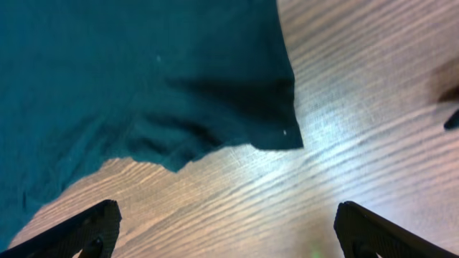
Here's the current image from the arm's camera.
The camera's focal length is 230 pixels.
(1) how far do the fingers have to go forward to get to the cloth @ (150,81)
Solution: 11 cm
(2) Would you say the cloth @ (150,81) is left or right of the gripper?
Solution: left
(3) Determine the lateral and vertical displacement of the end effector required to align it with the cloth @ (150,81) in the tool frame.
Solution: 6 cm left / 3 cm up
